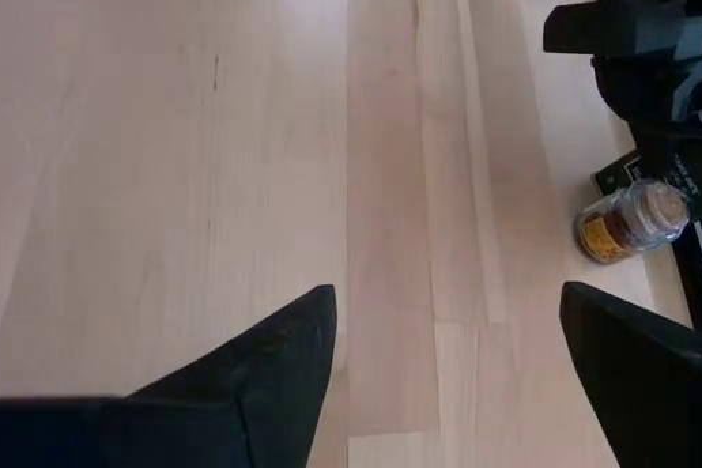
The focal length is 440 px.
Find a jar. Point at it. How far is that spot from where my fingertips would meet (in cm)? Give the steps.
Where the fingertips would meet: at (445, 309), depth ≈ 10.9 cm
Jar: at (636, 221), depth ≈ 25.2 cm
Forward = object depth - fingertip depth = 25.2 - 10.9 = 14.3 cm
Right of the fingertips ≈ 12.3 cm
Down from the fingertips ≈ -2.6 cm
Straight-line distance = sqrt(forward^2 + right^2 + down^2) = sqrt(14.3^2 + 12.3^2 + (-2.6)^2) = 19.0 cm
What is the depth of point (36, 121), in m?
0.204
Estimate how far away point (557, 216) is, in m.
0.291
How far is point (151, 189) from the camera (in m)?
0.211
